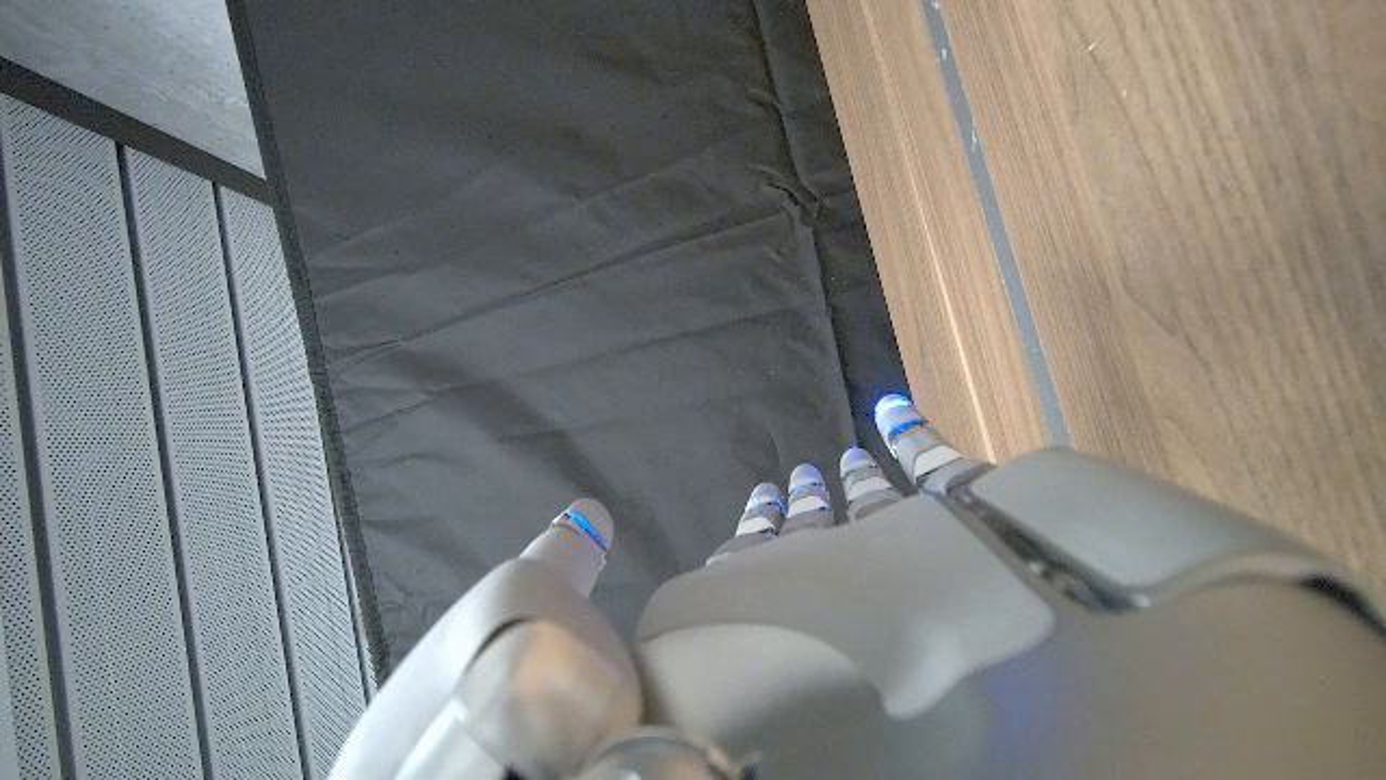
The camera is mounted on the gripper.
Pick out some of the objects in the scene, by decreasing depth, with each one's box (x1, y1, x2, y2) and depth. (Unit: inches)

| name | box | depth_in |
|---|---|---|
| gray perforated panel | [221, 191, 364, 776] | 53.4 |
| gray perforated panel | [126, 152, 301, 778] | 47.2 |
| black fabric sheet | [234, 0, 903, 659] | 25.9 |

